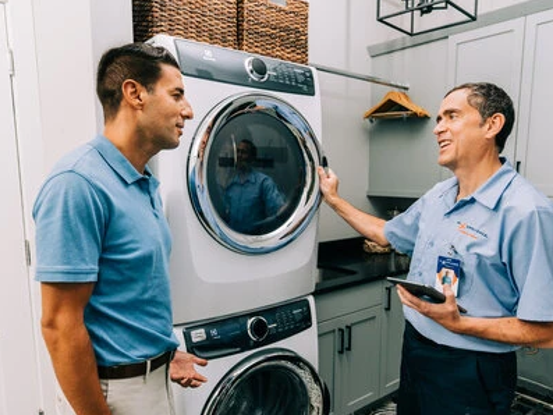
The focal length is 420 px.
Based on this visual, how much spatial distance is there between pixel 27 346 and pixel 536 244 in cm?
216

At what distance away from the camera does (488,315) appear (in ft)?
4.21

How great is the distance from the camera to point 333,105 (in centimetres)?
308

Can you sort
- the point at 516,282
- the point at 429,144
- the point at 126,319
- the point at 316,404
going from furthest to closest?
the point at 429,144 > the point at 316,404 > the point at 516,282 > the point at 126,319

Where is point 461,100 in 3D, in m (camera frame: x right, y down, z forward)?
(0.63, -0.36, 1.44)

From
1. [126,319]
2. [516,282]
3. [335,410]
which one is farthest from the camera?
[335,410]

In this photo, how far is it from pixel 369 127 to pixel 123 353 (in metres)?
2.68

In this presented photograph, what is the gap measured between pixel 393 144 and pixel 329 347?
162 centimetres

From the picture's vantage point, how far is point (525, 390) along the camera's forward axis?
2506 mm

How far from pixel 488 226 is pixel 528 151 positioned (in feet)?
4.74

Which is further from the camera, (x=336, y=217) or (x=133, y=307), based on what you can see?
(x=336, y=217)

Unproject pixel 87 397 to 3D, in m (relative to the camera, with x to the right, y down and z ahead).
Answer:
(-0.43, 0.44, 0.93)

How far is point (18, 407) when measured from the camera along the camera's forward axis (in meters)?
1.96

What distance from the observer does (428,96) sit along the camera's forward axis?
2.87 meters

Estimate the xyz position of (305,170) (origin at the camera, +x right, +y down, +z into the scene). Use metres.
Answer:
(0.12, -0.15, 1.76)

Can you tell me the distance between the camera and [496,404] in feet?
4.19

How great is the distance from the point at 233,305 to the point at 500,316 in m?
0.89

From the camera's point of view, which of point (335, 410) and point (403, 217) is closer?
point (403, 217)

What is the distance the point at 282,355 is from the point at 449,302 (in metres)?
0.67

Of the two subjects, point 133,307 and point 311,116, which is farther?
point 311,116

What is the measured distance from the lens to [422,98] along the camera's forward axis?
2905 millimetres

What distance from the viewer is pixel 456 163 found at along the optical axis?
1464 millimetres

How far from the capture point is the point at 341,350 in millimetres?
2215
